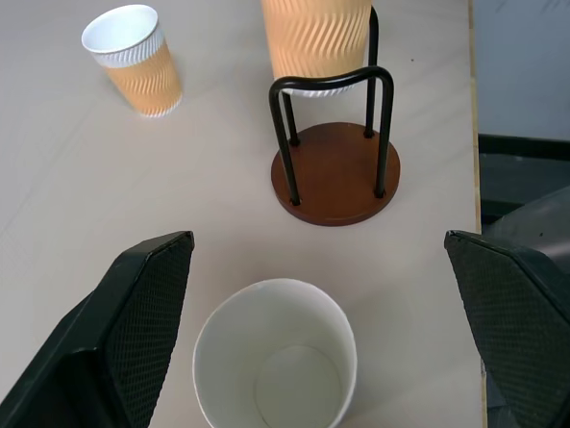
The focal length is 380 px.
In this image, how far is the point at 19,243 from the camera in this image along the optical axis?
1.102 ft

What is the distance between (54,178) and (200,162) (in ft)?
0.502

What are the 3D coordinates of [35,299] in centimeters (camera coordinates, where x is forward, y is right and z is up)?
(30.3, -20.4, -7.0)

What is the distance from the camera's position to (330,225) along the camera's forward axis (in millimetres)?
297

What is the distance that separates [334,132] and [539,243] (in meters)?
0.315

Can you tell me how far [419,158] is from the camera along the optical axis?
32.1 cm

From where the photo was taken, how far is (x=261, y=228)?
30.8 cm

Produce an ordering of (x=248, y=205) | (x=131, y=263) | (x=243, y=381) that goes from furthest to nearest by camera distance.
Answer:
(x=248, y=205) → (x=243, y=381) → (x=131, y=263)

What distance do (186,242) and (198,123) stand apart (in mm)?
308

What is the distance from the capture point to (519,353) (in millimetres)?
73

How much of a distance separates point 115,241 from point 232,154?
0.129 m

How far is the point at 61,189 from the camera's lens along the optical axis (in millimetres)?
363

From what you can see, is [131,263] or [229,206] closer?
[131,263]

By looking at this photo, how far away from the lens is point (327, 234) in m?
0.297

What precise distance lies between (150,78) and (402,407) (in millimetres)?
344

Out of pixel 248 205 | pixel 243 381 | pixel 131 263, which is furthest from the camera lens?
pixel 248 205

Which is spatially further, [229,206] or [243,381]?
[229,206]

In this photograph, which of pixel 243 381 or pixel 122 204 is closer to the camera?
pixel 243 381

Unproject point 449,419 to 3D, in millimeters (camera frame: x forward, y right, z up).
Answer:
(222, 97, -121)

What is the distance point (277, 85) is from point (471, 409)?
0.220m

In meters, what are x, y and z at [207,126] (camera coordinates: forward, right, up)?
(0.379, -0.078, 0.088)

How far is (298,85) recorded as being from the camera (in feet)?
0.668

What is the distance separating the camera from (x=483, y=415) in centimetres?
22.1
